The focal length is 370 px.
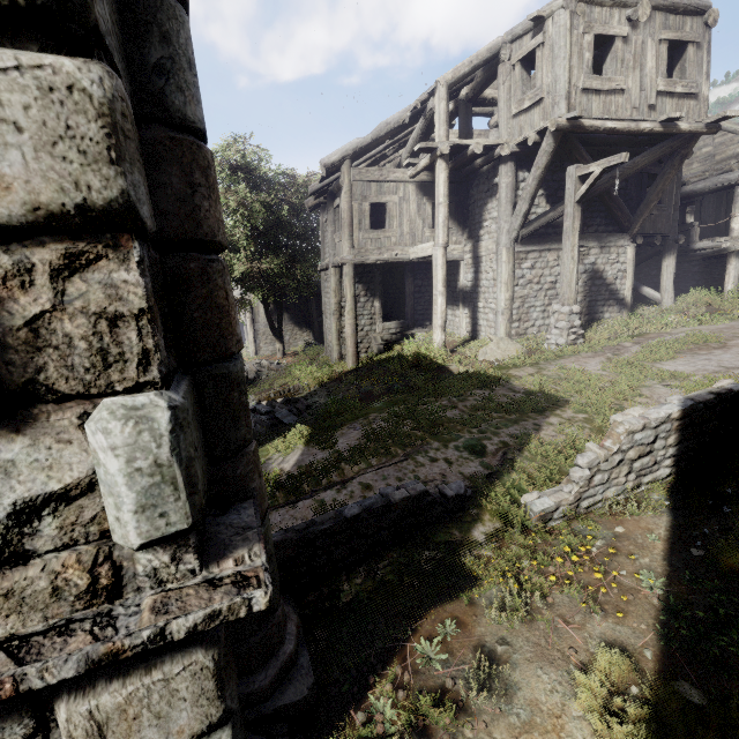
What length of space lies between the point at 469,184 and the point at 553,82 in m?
4.38

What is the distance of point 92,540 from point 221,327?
4.00 ft

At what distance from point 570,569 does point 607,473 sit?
1192mm

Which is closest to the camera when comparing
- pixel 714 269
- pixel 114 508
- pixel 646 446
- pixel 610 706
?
pixel 114 508

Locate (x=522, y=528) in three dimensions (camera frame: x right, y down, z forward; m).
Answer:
(1.77, 1.84, 4.28)

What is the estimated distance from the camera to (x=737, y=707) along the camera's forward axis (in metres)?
2.39

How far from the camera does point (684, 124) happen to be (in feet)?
33.3

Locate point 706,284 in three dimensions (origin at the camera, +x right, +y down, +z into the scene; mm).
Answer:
(15173, -3826, 16656)

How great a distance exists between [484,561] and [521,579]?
0.46 m

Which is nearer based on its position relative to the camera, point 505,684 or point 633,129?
point 505,684

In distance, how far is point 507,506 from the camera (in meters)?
4.33

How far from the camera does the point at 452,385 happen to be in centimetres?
824

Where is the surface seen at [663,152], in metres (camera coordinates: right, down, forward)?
(8.52, -6.28, 10.72)

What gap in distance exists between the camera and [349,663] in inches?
124

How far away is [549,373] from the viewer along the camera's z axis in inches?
319

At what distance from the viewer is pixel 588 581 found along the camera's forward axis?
3.47 m

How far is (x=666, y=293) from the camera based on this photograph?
14227 mm

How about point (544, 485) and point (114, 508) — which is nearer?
point (114, 508)

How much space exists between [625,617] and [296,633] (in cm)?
273

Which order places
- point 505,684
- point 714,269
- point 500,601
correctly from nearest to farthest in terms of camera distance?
point 505,684, point 500,601, point 714,269

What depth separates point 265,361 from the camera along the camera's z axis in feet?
73.3

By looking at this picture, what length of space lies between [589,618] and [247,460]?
315 cm

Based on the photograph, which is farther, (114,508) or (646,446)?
(646,446)
